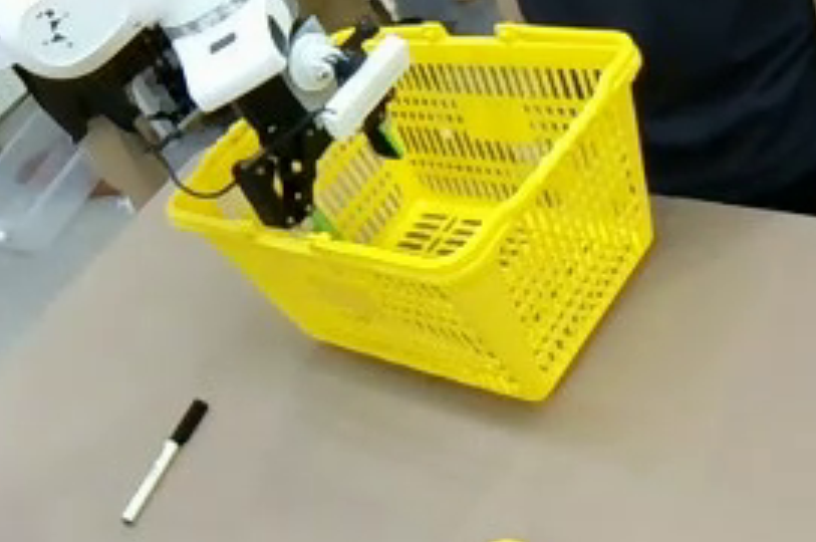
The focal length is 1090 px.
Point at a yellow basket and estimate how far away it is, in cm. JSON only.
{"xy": [471, 257], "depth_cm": 68.9}
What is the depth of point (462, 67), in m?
0.921
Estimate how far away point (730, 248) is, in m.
0.868
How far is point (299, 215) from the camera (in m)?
0.790
